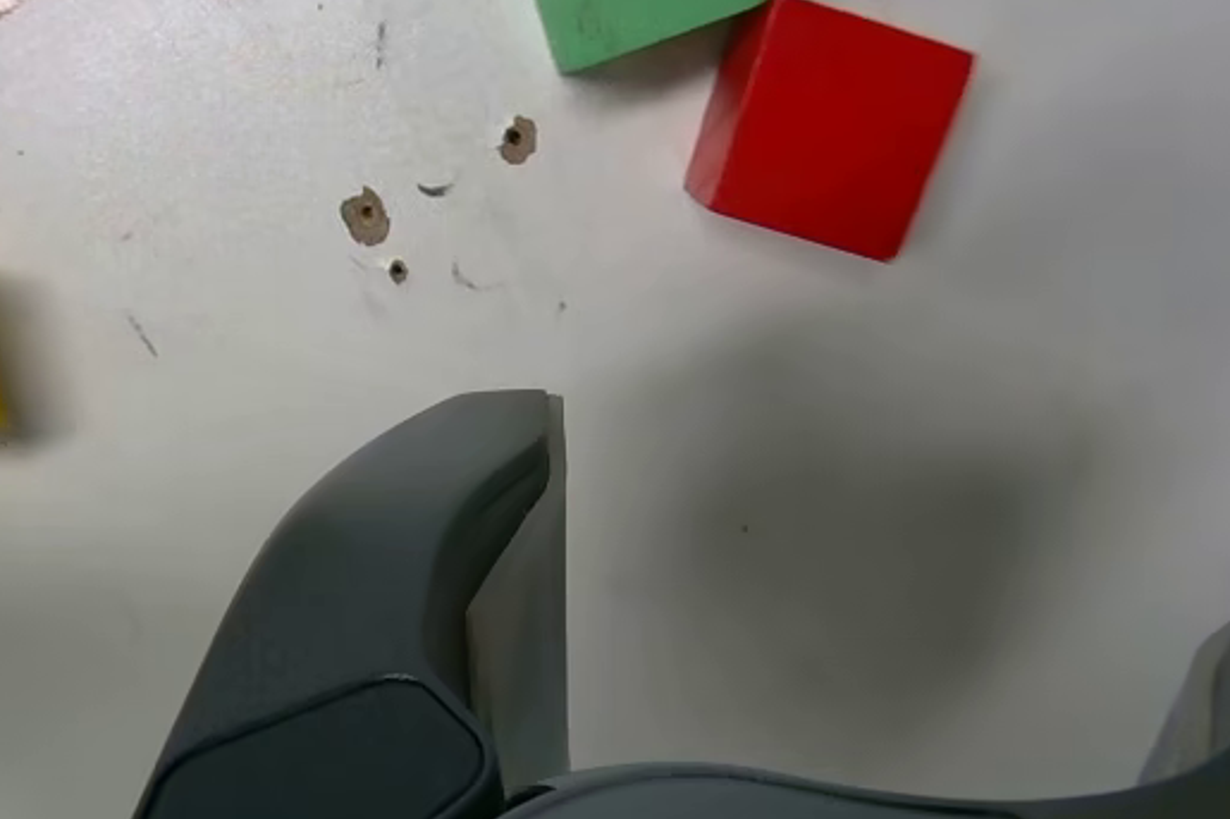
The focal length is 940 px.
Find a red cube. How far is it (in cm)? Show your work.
Location: (832, 111)
Endpoints: (716, 90), (935, 163)
Span in pixels = √((935 − 716)² + (163 − 90)²) = 231 px
Actual span ≈ 4.9 cm
Depth = focal length × actual span ÷ span in pixels = 940 × 4.9 ÷ 231 = 19.9 cm
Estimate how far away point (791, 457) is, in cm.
25.3
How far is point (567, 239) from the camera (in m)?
0.228
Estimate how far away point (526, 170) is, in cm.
22.1
